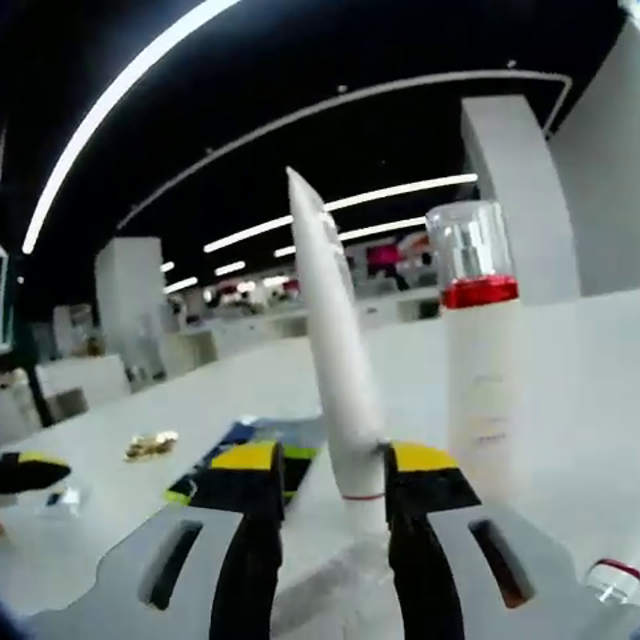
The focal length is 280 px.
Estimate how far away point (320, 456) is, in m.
0.23
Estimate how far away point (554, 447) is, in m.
0.15
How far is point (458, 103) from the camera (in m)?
2.09
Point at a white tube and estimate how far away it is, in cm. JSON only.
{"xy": [354, 410], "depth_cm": 9.9}
